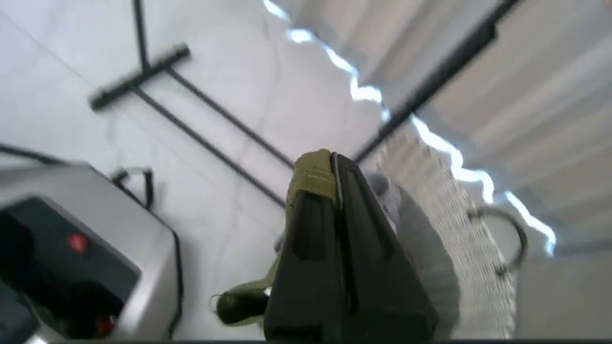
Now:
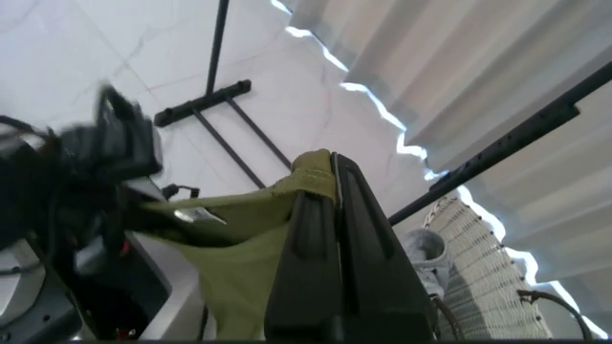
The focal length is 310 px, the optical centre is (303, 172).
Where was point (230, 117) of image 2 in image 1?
[173, 87]
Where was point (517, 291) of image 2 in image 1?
[466, 211]
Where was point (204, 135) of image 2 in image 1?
[149, 112]
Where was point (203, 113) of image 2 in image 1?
[142, 87]
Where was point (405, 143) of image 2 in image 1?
[359, 86]
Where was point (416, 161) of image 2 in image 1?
[372, 103]
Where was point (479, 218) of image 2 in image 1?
[430, 151]
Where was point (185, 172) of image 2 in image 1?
[134, 154]
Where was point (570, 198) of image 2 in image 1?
[515, 116]
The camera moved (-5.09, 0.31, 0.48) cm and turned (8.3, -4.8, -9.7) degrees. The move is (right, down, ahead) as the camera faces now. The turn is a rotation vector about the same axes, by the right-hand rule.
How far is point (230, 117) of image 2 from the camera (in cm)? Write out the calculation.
In image 1: (173, 87)
Lens distortion: small
Without the rotation = (173, 87) rotated by (-8.3, 4.8, 9.7) degrees = (217, 118)
Shift in x = 217 - 230 = -13 px
Pixels from centre = 217 - 303 = -86 px
Depth = (focal length * move right - pixels from centre * move ahead) / shift = (310 * (-5.09) - (-86) * 0.48) / (-13) = (-1577.9 - (-41.28)) / (-13) = -1536.62 / (-13) = 118.2 cm
